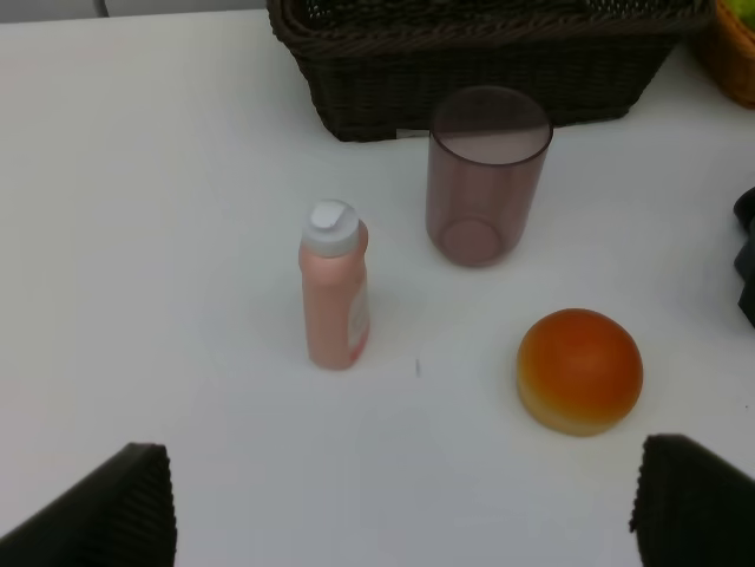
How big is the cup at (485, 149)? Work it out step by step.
True size: about 11.1 cm
Edge pixels: (451, 260), (504, 89)
Size in pixels = sqrt((504 - 451)^2 + (260 - 89)^2) = 179 px
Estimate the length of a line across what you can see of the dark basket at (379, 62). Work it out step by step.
True size: about 24.6 cm
Edge pixels: (301, 70), (656, 70)
Size in pixels = 656 - 301 = 355 px
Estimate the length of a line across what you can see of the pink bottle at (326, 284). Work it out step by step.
True size: about 3.3 cm
Edge pixels: (302, 285), (366, 284)
Size in pixels = sqrt((366 - 302)^2 + (285 - 284)^2) = 64 px
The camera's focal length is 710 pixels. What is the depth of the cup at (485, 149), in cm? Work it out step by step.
Depth = focal length * true size / size in pixels = 710 * 11.1 / 179 = 44.0 cm
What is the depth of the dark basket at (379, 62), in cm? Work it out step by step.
Depth = focal length * true size / size in pixels = 710 * 24.6 / 355 = 49.2 cm
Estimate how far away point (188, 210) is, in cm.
48.8
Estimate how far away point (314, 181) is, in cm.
50.9
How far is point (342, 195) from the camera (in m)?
0.502
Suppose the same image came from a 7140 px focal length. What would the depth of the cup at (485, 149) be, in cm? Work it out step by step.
Depth = focal length * true size / size in pixels = 7140 * 11.1 / 179 = 442.8 cm
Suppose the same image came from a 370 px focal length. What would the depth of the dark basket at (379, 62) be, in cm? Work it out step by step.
Depth = focal length * true size / size in pixels = 370 * 24.6 / 355 = 25.6 cm
